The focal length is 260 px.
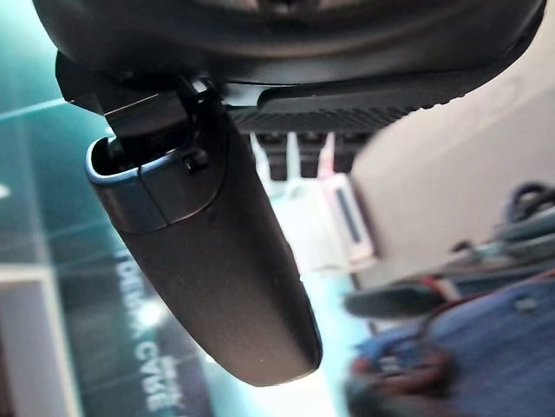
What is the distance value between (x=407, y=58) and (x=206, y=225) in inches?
2.08

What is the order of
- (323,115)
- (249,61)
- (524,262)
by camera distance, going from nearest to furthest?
(249,61) → (323,115) → (524,262)

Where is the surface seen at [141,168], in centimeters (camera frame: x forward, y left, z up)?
(5.4, 2.8, 1.0)

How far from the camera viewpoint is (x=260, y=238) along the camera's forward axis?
6.6cm

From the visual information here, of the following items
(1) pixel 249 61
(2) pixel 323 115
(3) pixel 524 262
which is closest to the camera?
(1) pixel 249 61

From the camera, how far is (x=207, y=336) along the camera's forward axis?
0.08 meters

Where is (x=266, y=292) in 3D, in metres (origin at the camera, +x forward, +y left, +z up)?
(0.070, 0.003, -0.020)

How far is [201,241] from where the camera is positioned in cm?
6.2

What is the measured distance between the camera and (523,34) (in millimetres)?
50

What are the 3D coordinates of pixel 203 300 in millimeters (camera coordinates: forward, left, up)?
(70, 20, -22)

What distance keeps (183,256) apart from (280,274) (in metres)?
0.03

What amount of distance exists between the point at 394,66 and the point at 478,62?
0.02 metres

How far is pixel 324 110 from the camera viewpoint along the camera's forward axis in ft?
0.22

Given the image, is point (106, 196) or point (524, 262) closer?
point (106, 196)

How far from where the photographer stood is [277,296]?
0.07 metres

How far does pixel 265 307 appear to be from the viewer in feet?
0.24

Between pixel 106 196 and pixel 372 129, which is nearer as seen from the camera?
pixel 106 196

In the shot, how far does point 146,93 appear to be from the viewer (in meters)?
0.05

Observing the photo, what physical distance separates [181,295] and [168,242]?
16 mm

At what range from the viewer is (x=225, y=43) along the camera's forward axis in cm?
4.5

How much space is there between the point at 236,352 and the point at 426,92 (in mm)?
84

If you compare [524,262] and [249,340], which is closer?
[249,340]

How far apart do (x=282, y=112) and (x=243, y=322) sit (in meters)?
0.06
